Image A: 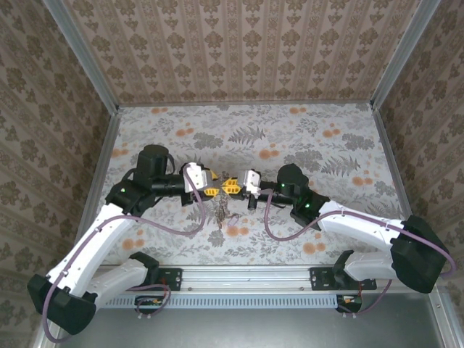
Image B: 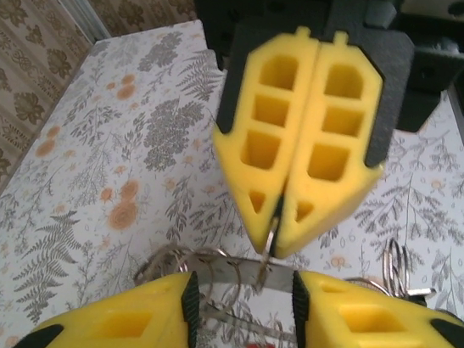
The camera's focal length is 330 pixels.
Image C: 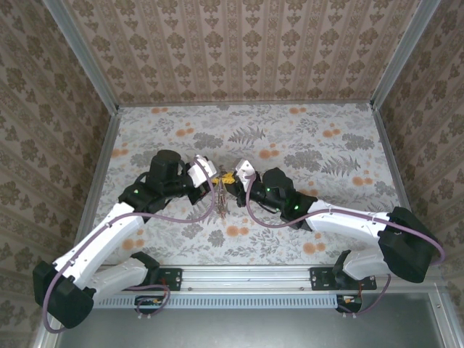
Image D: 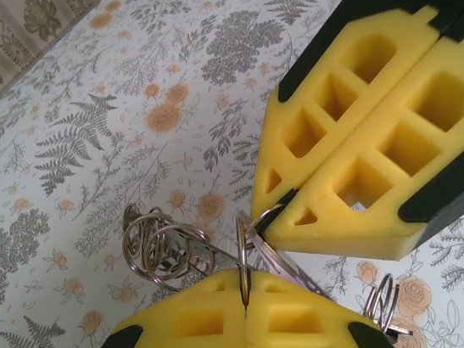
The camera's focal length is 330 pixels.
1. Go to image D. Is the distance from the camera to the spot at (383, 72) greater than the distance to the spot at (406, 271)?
No
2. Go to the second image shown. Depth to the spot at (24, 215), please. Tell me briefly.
It's about 530 mm away.
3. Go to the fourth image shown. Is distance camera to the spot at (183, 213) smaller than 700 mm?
Yes
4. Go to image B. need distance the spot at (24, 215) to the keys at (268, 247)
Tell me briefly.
roughly 555 mm
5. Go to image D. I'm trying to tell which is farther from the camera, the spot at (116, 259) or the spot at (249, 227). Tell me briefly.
The spot at (116, 259) is the more distant one.
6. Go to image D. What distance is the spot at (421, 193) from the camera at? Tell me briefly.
Roughly 65 mm from the viewpoint.
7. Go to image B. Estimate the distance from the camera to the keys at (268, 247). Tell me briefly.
The camera is 93 mm from the keys at (268, 247).
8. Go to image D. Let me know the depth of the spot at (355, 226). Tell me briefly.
Roughly 72 mm.
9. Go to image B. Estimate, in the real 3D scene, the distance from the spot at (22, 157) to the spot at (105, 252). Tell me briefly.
About 333 mm, straight-line.
